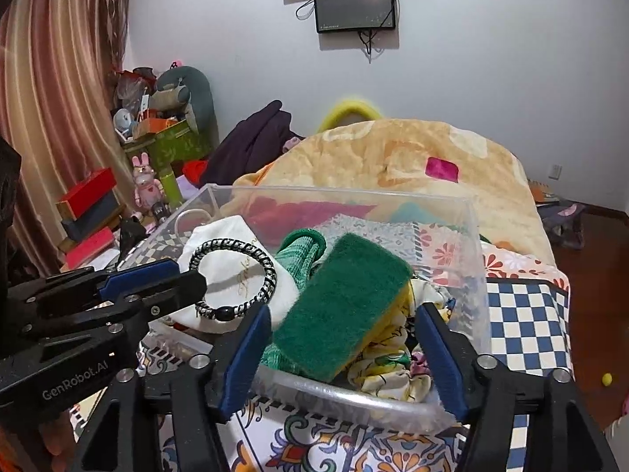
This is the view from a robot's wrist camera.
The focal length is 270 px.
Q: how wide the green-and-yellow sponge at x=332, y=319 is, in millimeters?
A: 34 millimeters.
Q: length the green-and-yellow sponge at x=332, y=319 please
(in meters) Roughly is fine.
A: 0.06 meters.
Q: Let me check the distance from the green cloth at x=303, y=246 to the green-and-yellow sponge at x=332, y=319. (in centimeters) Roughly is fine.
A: 10 centimeters.
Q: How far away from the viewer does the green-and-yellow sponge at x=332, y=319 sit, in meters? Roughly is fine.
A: 0.11 meters.
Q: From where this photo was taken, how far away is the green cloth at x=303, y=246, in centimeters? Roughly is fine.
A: 20 centimeters.
